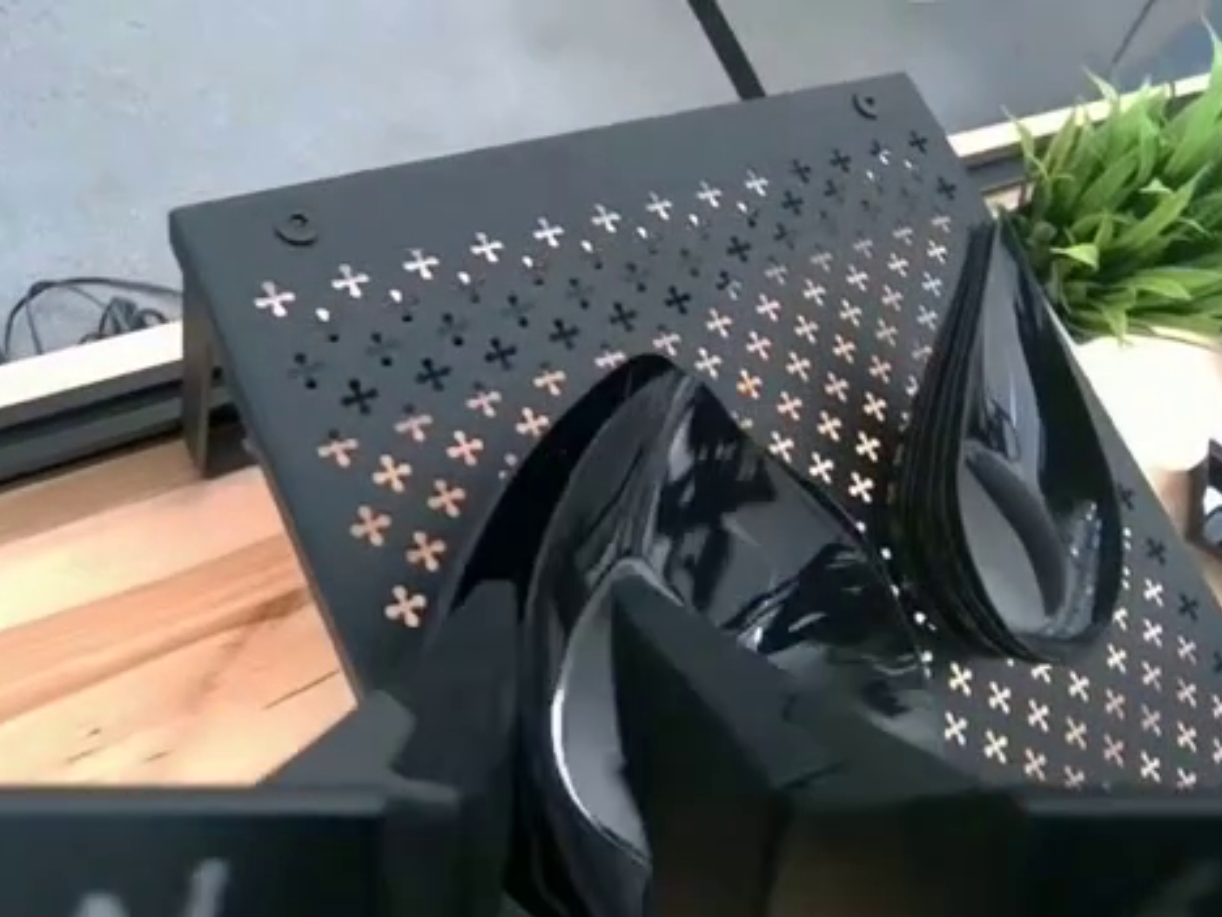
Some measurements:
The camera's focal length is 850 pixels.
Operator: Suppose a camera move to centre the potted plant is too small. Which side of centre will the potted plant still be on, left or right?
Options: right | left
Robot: right
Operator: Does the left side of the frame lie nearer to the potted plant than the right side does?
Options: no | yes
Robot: no
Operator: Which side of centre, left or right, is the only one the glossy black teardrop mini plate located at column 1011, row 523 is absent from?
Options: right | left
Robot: left
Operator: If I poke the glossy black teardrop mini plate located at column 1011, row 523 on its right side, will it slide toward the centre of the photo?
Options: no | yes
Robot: yes
